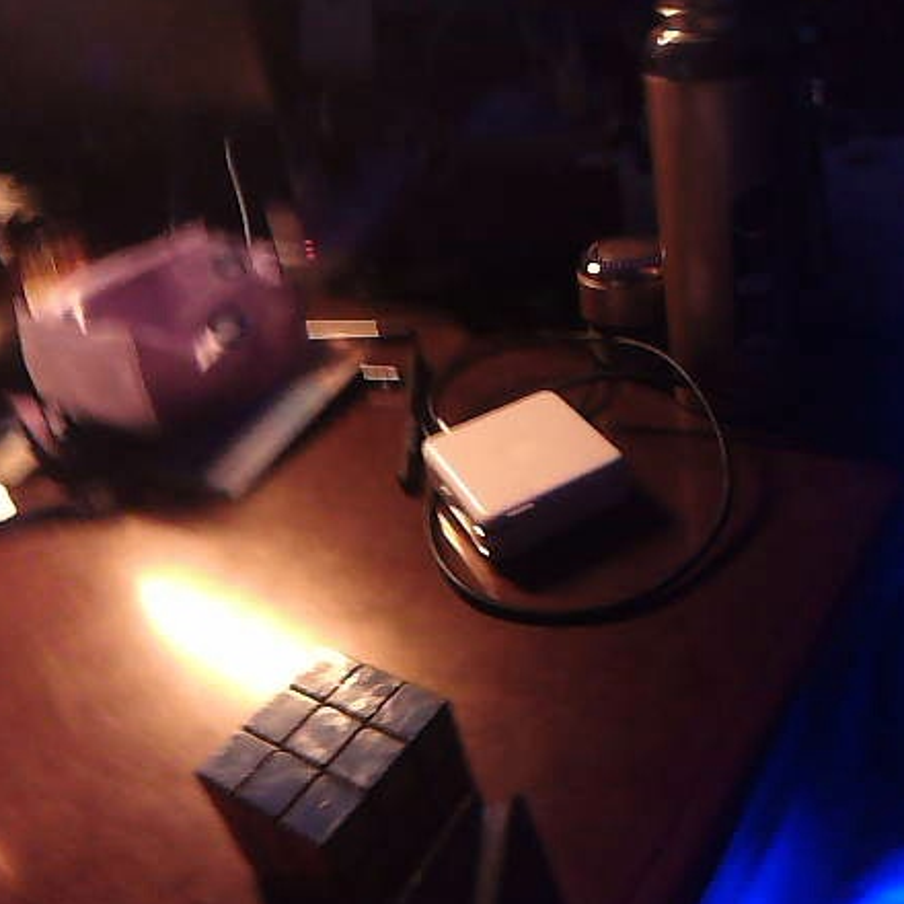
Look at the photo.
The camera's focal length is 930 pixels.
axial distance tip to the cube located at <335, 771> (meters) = 0.13
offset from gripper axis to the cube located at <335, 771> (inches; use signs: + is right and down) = [-3, 6]
